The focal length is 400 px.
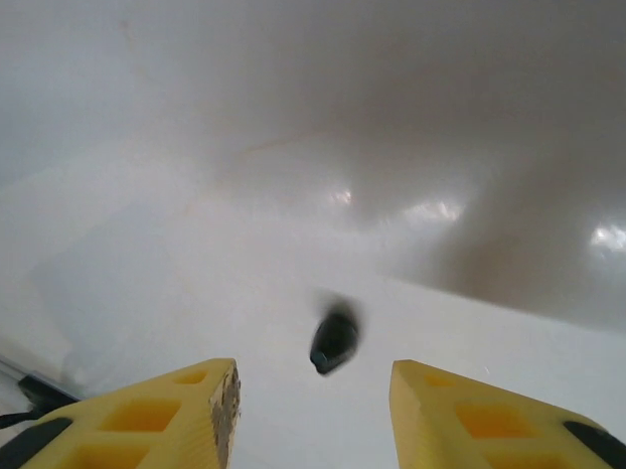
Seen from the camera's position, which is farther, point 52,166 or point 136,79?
point 52,166

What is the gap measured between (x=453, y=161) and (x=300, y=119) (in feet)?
0.118

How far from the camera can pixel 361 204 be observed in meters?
0.098

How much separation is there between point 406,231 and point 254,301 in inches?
2.61

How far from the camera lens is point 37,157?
0.498 feet

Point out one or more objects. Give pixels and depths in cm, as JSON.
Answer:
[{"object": "black earbud", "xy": [333, 342], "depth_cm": 12.1}, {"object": "tabletop", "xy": [191, 248], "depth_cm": 14.0}]

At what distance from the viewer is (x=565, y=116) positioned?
7.0 cm

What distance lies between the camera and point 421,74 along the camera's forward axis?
0.076 m

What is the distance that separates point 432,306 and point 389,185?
1.45 inches

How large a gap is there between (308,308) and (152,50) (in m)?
0.087

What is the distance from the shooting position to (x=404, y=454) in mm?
82

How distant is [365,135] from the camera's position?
88 millimetres

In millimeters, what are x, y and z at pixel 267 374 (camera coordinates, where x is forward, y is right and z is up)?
(165, -19, -59)

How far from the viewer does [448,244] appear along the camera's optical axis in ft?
0.308

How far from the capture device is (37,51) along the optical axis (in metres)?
0.119

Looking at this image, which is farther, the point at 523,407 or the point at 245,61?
the point at 245,61

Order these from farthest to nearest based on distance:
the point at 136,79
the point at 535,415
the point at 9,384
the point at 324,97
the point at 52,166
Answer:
the point at 9,384 > the point at 52,166 > the point at 136,79 > the point at 324,97 > the point at 535,415

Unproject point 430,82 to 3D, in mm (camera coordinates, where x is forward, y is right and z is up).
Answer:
(76, 23, 29)
